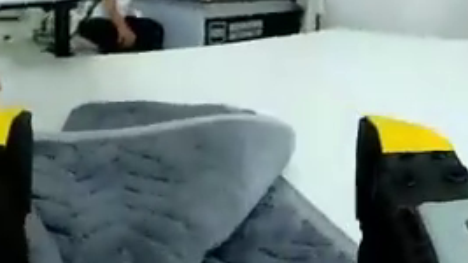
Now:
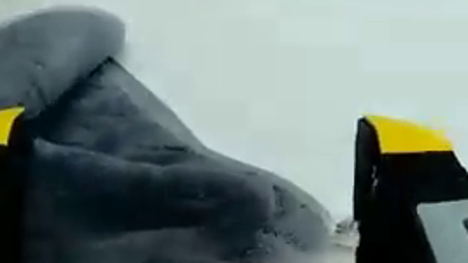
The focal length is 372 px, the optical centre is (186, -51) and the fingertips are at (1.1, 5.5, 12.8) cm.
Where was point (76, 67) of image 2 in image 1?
[263, 186]
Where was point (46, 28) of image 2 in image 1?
[243, 140]
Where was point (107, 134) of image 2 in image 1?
out of view
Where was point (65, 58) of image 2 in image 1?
[258, 175]
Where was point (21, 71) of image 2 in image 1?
[218, 189]
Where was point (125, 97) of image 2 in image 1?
[309, 224]
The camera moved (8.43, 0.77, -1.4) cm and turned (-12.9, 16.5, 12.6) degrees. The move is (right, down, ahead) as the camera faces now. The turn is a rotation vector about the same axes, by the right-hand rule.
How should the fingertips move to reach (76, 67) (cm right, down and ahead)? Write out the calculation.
Same point in image 1: (263, 186)
Lens distortion: too large to triangulate
Estimated depth ≈ 22.3 cm
Right of the camera ≈ -7.1 cm
Down from the camera ≈ 7.6 cm
From the fingertips = (right, down, depth) - fingertips = (-7.1, 7.6, 22.3) - (1.1, 5.5, 12.8) = (-8.2, 2.1, 9.5) cm
Would closing now pinch that exact spot? no
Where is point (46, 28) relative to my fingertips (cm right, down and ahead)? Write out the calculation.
Same point in image 1: (243, 140)
Lens distortion: too large to triangulate
Estimated depth ≈ 23.3 cm
Right of the camera ≈ -9.4 cm
Down from the camera ≈ 5.3 cm
From the fingertips = (right, down, depth) - fingertips = (-9.4, 5.3, 23.3) - (1.1, 5.5, 12.8) = (-10.5, -0.2, 10.5) cm
Would closing now pinch that exact spot? no
